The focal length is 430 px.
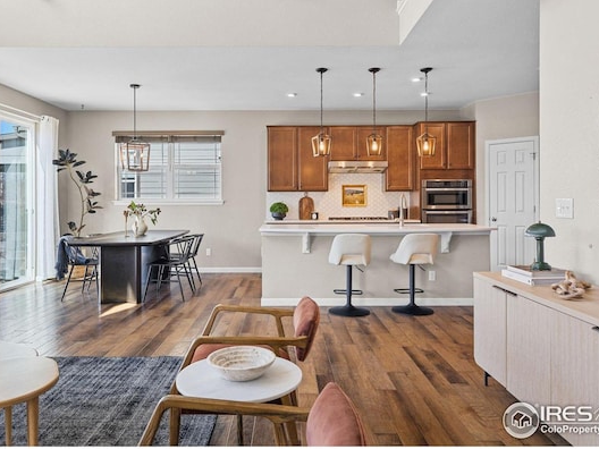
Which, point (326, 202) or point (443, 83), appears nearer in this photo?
point (443, 83)

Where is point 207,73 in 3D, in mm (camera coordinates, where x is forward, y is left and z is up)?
(5180, 1129, 1845)

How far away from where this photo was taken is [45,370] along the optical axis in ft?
5.16

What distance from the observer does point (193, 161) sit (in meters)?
7.54

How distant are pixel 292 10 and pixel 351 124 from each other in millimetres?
3357

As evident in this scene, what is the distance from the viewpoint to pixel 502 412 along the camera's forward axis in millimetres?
2529

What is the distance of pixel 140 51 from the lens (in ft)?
14.3

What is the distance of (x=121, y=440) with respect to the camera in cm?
212

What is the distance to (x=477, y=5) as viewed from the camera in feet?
11.3

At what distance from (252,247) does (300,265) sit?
2551 millimetres

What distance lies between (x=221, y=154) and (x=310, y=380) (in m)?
5.24

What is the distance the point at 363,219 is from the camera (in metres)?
7.45

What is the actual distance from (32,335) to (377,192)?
554 centimetres

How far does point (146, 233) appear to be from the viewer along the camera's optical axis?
240 inches

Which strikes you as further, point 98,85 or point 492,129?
point 492,129

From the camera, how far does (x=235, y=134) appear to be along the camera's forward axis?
24.4 feet

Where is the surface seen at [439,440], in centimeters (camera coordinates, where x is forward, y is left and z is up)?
(220, -69, -107)

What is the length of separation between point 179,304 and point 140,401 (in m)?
2.59

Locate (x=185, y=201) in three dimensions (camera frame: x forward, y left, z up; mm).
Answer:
(7512, 2013, 411)

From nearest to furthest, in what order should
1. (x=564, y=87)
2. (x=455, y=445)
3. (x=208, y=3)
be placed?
(x=455, y=445) → (x=564, y=87) → (x=208, y=3)

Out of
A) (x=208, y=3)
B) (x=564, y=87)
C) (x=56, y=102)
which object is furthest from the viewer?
(x=56, y=102)

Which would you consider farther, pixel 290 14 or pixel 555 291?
pixel 290 14

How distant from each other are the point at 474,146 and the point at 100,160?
6.26 meters
